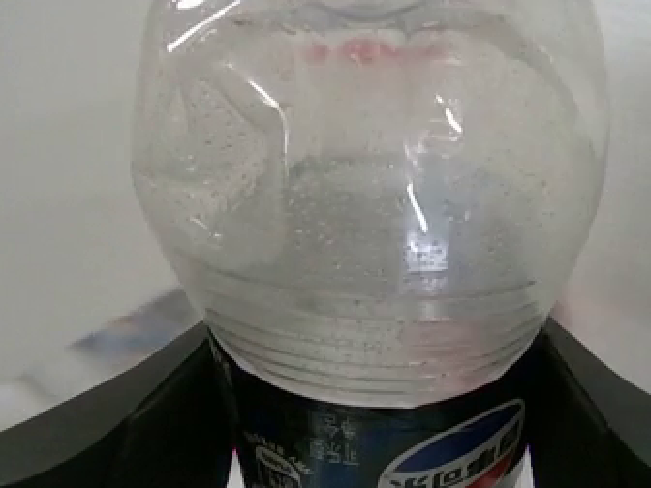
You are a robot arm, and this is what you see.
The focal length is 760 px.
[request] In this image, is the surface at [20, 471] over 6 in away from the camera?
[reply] no
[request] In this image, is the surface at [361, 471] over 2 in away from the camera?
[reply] yes
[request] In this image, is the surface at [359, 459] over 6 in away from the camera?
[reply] no
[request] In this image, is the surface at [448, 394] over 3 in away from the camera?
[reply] yes
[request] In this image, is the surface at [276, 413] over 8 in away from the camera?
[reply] no
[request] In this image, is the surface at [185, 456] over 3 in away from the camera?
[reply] yes
